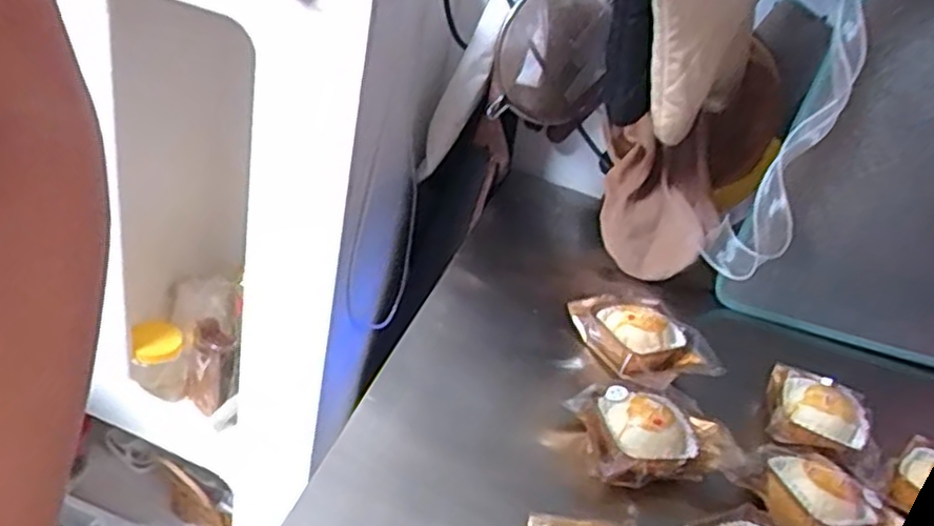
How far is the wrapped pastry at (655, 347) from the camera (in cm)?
66.1
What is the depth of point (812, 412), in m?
0.599
